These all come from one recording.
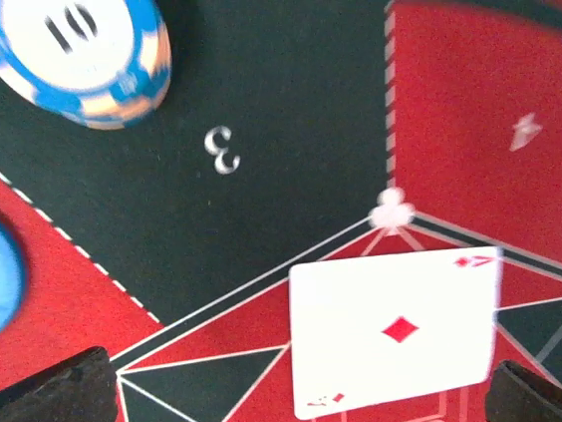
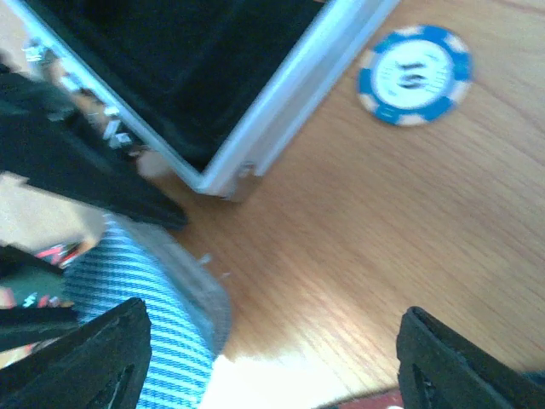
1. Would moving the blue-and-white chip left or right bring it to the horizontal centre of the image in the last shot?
Left
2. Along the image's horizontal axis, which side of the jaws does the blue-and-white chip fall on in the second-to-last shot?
Left
